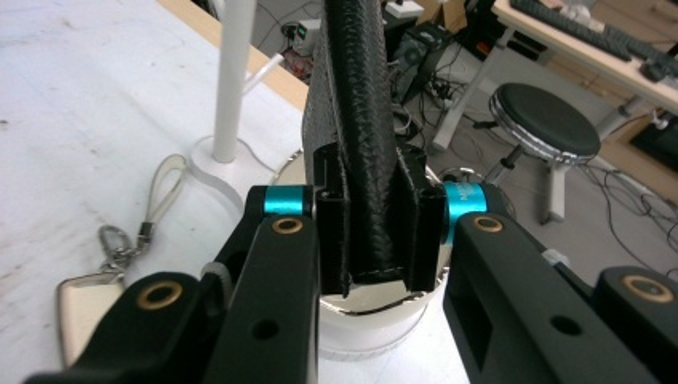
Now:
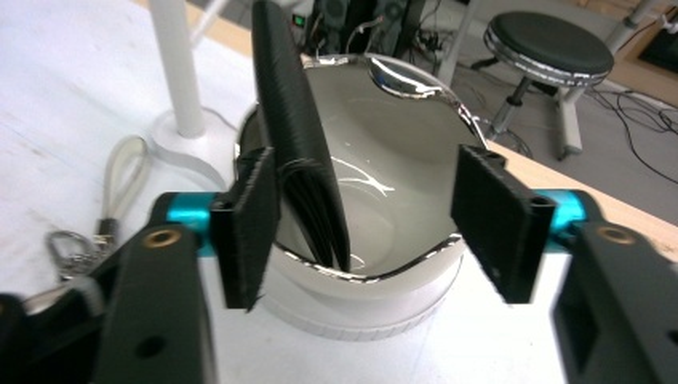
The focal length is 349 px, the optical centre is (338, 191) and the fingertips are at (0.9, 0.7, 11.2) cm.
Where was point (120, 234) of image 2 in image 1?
[155, 237]
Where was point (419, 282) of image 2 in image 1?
[389, 321]
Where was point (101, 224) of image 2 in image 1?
[142, 225]
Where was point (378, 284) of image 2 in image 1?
[357, 317]
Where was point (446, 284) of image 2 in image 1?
[410, 326]
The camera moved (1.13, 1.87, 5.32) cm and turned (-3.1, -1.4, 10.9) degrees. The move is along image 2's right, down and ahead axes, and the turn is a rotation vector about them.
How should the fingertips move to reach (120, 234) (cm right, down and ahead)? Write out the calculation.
Same point in image 1: (155, 237)
Lens distortion: small
Without the rotation = (155, 237) rotated by (3.1, 1.4, -10.9) degrees = (177, 250)
Disparity in x = 177 − 120 = 57 px
Pixels from centre = 177 − 338 = -161 px
Depth = (focal length × move right − pixels from centre × move ahead) / disparity = (349 × 1.13 − (-161) × 5.32) / 57 = (394.37 − (-856.52)) / 57 = 1250.89 / 57 = 21.9 cm
Right of the camera ≈ -13.8 cm
Down from the camera ≈ 2.8 cm
Offset = (right, down, depth) − fingertips = (-13.8, 2.8, 21.9) − (0.9, 0.7, 11.2) = (-14.7, 2.1, 10.7) cm
Between the fingers? no
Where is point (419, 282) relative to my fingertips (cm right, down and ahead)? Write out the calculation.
Same point in image 1: (389, 321)
Lens distortion: small
Without the rotation = (389, 321) rotated by (3.1, 1.4, -10.9) degrees = (418, 288)
Disparity in y = 288 − 282 = 6 px, too small to triangulate
Depth ≈ 15.8 cm
Right of the camera = (x − centre x) × depth / focal length = (419 − 338) × 15.8 / 349 = 3.7 cm
Down from the camera = (y − centre y) × depth / focal length = (282 − 191) × 15.8 / 349 = 4.1 cm
Offset = (right, down, depth) − fingertips = (3.7, 4.1, 15.8) − (0.9, 0.7, 11.2) = (2.8, 3.4, 4.6) cm
Between the fingers? no
